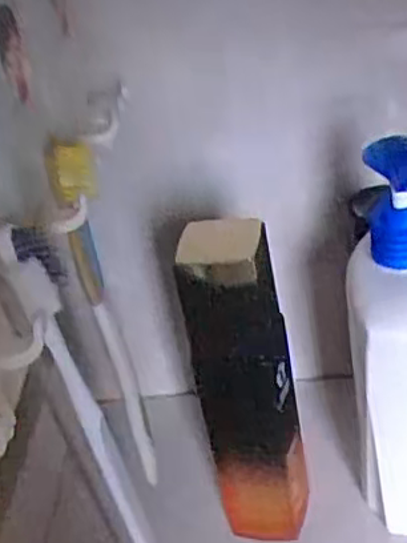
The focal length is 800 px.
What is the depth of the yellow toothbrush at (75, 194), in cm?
32.5
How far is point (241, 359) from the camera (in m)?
0.359
